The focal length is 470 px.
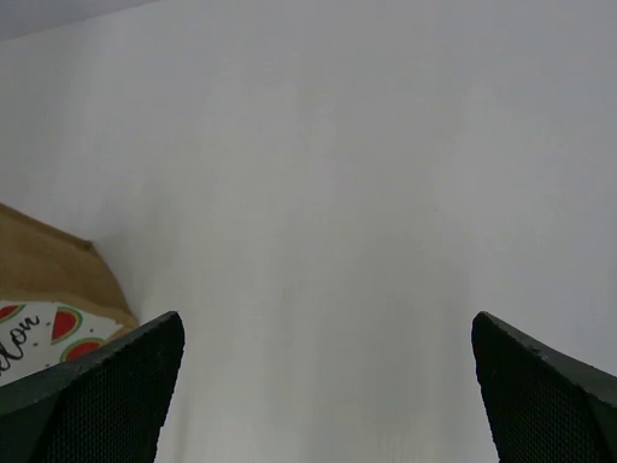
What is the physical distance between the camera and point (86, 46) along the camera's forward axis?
0.704m

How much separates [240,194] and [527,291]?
0.955ft

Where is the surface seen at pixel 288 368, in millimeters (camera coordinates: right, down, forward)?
(-17, 118, 403)

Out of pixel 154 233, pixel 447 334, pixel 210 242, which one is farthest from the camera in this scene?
pixel 154 233

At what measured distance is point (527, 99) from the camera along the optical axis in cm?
41.9

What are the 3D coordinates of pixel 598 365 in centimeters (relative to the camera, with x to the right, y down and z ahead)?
(20.6, 9.5, 31.7)

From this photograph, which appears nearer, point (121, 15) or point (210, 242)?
point (210, 242)

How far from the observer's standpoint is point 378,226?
42.4cm

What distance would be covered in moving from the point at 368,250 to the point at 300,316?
8.4 cm

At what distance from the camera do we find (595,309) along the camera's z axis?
0.332 m

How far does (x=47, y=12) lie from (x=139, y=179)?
1.186 feet

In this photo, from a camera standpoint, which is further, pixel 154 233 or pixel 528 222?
pixel 154 233

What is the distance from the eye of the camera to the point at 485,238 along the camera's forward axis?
38.4 centimetres

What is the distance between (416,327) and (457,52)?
10.95 inches

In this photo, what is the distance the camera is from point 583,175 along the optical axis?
37.4cm

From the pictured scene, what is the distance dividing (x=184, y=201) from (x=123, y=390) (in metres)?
0.428

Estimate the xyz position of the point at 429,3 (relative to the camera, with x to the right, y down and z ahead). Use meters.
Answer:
(0.129, -0.243, 0.505)

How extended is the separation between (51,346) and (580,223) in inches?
18.41

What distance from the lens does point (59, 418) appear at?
83 mm

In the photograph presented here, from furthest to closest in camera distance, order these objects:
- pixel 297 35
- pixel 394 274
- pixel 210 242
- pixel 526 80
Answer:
pixel 297 35 → pixel 210 242 → pixel 526 80 → pixel 394 274

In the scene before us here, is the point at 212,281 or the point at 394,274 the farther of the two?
the point at 212,281

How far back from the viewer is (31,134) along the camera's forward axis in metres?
0.670

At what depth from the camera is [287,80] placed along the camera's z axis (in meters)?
0.535
